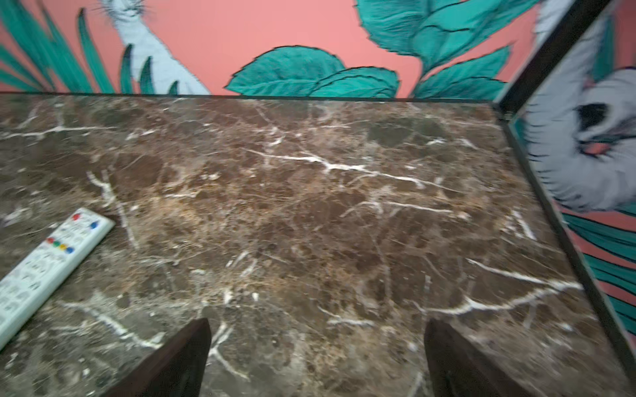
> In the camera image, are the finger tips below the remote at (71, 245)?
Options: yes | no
yes
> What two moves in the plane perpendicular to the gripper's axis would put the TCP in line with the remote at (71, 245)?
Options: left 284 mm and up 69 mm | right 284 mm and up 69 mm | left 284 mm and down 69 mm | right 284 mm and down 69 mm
left 284 mm and down 69 mm
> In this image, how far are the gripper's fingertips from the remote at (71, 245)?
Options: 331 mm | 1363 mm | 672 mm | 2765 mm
331 mm
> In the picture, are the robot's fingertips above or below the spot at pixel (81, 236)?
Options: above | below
below
